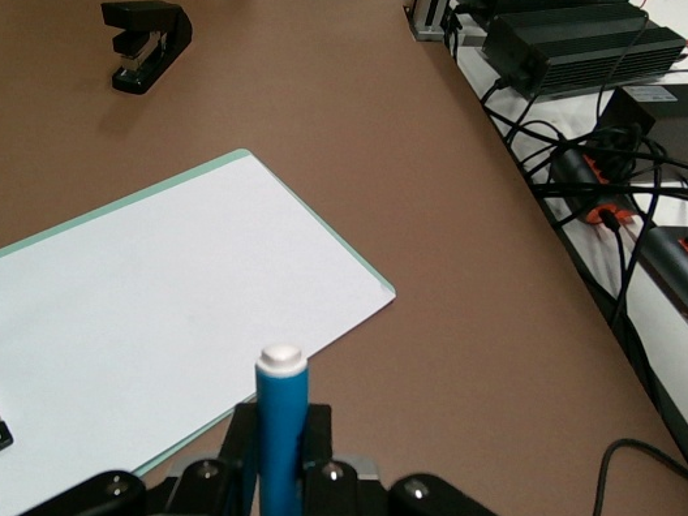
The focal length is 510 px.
<question>How do pixel (227, 223) and pixel (601, 474) compare, which is closer to the camera?
(A) pixel (601, 474)
(B) pixel (227, 223)</question>
<answer>(A)</answer>
<question>Let me know whether pixel (205, 430) is farther from the camera than 24 inches.
(A) No
(B) Yes</question>
<answer>(A)</answer>
<question>Can you tell how far pixel (477, 55) is from the camera?
(A) 28.1 inches
(B) 40.9 inches</question>
<answer>(A)</answer>
<question>Is the camera closer to pixel (98, 197) than to pixel (636, 180)?
(A) No
(B) Yes</question>
<answer>(B)</answer>
<question>Does pixel (374, 68) fall at a range of less than 10 inches from the camera?
(A) No
(B) Yes</question>
<answer>(A)</answer>
